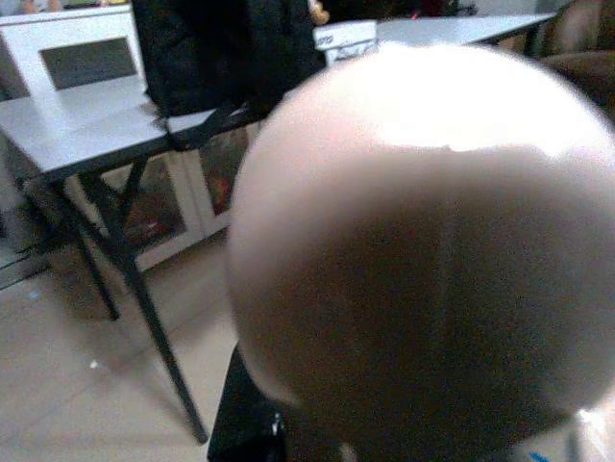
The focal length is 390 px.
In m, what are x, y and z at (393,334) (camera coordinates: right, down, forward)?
(0.014, 0.017, 0.064)

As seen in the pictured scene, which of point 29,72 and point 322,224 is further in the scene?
point 29,72

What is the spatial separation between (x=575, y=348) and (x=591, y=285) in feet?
0.038

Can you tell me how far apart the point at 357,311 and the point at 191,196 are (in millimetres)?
1288

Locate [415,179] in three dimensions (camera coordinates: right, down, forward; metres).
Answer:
(0.016, -0.008, 0.059)

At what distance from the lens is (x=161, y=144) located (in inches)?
20.59

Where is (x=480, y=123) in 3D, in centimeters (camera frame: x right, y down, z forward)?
(2.7, -1.7, 6.0)

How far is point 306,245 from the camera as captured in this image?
65mm

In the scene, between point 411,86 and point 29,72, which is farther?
point 29,72

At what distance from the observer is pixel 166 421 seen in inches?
33.93

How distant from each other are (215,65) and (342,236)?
21.49 inches

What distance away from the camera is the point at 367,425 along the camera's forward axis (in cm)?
7.3

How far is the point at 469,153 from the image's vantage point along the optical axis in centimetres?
5.8

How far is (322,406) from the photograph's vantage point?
2.93 inches

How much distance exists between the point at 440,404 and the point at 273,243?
4.1 centimetres

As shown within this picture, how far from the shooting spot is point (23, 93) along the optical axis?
94.4cm

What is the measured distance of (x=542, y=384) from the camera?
67 millimetres

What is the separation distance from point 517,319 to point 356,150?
37 mm

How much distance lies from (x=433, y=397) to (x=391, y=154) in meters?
0.043

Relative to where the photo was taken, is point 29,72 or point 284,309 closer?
point 284,309

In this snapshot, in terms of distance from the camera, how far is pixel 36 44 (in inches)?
35.27
